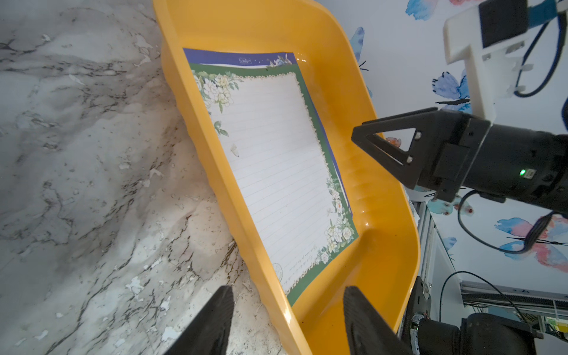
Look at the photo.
Query: Compute the depth of the shallow yellow-orange plastic tray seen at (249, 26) in camera coordinates. Use cm. Reply in plain English.
Result: 20.6 centimeters or so.
Query: Which way should the end effector shift to line up with the shallow yellow-orange plastic tray, left or right? Reply in plain English.
Result: Going by the photo, left.
Query: Homework: given the wrist camera view, must the robot's hand move up or down to point directly at the shallow yellow-orange plastic tray? Reply in plain English.
Result: Up, toward the shallow yellow-orange plastic tray.
